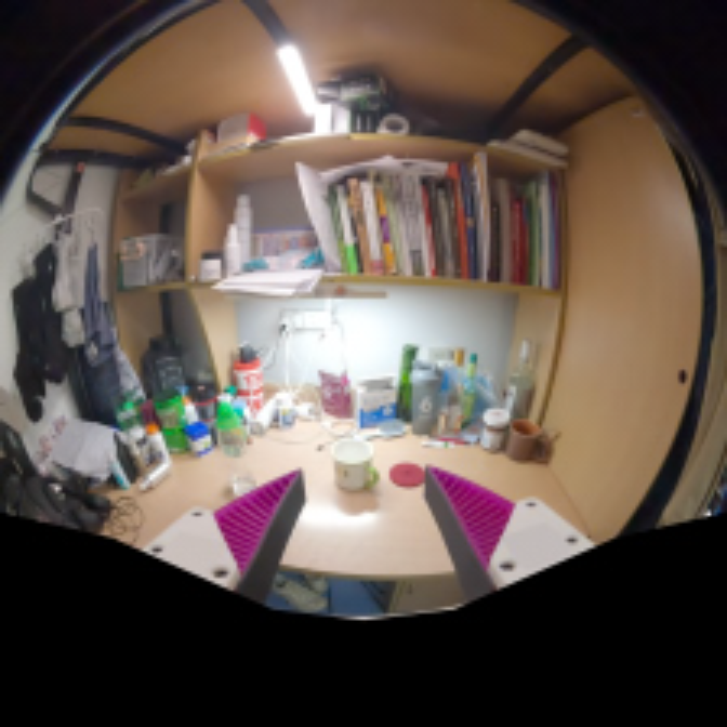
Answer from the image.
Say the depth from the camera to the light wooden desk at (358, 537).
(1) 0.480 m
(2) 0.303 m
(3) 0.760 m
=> 1
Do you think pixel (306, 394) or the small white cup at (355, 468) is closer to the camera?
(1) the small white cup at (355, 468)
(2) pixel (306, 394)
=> 1
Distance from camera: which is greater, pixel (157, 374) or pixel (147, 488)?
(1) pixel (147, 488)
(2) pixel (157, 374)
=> 2
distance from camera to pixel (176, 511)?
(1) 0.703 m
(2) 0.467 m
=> 2
